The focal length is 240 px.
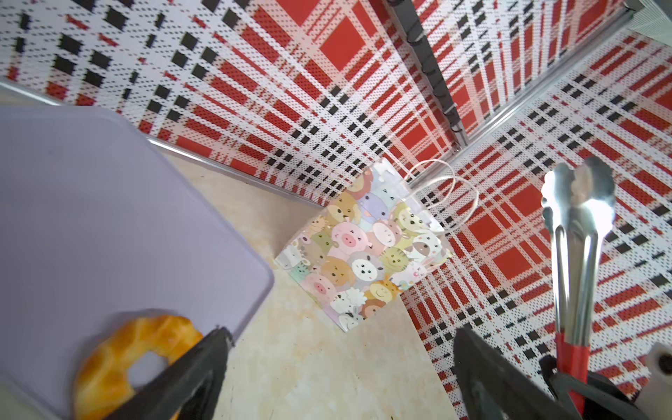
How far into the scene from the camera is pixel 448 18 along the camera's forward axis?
482 mm

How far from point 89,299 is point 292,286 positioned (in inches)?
11.10

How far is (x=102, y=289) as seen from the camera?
0.839ft

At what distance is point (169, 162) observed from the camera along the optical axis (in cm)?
41.2

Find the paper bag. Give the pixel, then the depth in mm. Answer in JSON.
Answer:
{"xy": [363, 251], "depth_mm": 411}

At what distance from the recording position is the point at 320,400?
0.366 meters

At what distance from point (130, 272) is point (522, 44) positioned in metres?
0.917

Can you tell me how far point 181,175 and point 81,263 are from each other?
0.196 m

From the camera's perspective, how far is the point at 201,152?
52.5cm

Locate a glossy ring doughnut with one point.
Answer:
[126,359]

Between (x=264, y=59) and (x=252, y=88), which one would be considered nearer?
(x=264, y=59)

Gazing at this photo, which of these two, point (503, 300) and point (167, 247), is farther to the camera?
point (503, 300)

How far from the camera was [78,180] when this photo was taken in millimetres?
298

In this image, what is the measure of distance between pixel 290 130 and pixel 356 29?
0.241 meters

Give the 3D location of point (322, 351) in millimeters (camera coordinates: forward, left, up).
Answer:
(424, 33, -243)

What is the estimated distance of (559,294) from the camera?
26.7 centimetres

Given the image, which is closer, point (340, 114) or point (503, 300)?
point (340, 114)

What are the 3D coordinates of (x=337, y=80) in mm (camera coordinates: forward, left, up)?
(511, 6, 258)

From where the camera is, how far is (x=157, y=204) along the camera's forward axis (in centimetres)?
35.7
